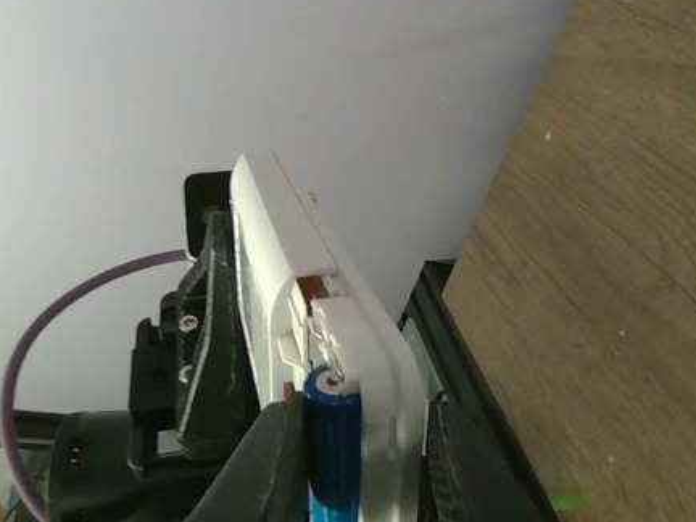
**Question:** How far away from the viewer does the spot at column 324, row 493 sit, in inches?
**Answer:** 3.8

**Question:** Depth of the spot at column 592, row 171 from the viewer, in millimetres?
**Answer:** 456

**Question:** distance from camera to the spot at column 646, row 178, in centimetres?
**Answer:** 40.2

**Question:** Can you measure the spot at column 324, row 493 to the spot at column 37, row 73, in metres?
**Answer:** 0.537

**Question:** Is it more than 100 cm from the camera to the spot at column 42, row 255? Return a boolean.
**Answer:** false

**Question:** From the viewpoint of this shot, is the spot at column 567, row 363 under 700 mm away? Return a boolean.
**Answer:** true

